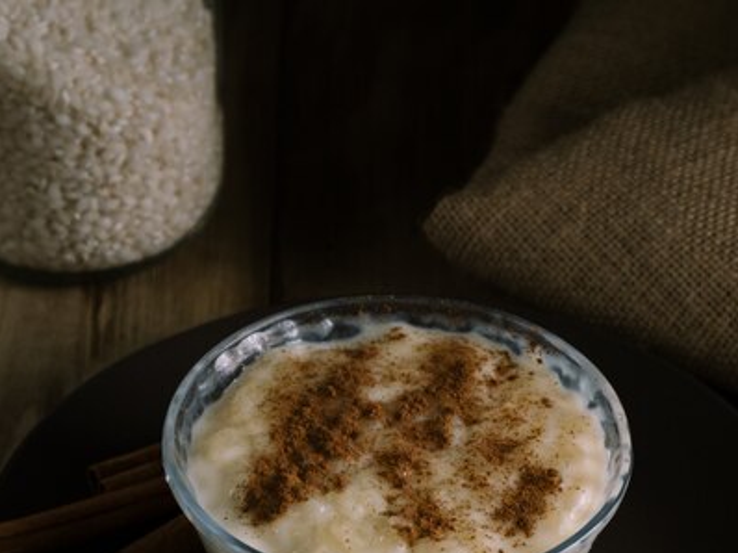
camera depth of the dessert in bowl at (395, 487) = 0.57 metres.
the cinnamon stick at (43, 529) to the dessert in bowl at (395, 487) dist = 0.09 metres.
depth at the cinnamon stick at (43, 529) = 0.60 metres.
